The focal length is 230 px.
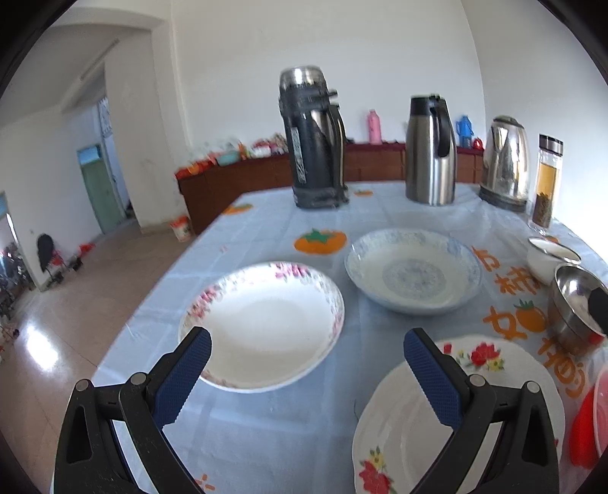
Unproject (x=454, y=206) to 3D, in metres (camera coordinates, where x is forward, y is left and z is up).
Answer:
(0.460, -0.349, 0.130)

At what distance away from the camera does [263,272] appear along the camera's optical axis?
296 mm

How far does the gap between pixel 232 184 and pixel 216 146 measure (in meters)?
0.554

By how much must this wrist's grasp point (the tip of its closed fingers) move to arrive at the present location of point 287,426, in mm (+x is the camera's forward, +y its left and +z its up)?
(19, 15, -95)

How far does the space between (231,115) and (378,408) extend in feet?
9.542

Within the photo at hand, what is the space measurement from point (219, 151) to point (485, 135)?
3083 millimetres

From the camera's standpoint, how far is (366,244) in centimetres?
31.5

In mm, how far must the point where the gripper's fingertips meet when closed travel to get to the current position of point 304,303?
135

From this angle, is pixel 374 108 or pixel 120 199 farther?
pixel 120 199

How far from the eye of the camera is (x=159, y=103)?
209.5cm

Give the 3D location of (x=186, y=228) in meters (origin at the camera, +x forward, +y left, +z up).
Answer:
(2.725, 1.565, 0.435)

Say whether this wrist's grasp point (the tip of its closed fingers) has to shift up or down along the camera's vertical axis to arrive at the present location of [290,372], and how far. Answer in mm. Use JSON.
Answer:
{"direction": "down", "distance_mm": 65}

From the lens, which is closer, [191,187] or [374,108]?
[374,108]

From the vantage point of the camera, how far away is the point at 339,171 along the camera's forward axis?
1.555 feet

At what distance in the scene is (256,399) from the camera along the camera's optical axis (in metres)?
0.174

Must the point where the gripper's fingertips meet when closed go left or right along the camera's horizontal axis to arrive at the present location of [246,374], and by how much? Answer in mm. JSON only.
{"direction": "left", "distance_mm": 56}

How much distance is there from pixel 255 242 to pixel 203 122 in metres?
2.760

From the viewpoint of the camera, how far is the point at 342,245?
0.372m

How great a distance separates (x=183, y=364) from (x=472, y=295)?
0.797ft

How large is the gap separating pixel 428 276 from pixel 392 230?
9.5 cm

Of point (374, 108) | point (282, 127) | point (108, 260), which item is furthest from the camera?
point (108, 260)

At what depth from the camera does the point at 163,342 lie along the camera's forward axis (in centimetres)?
23.8

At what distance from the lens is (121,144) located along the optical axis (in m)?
2.471

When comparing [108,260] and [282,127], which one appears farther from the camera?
[108,260]

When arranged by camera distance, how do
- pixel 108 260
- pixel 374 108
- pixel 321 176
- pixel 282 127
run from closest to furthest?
pixel 321 176 < pixel 374 108 < pixel 282 127 < pixel 108 260

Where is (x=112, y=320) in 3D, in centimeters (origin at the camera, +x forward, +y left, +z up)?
(151.8, 175.3, -53.1)

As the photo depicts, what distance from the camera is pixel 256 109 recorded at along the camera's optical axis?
7.099ft
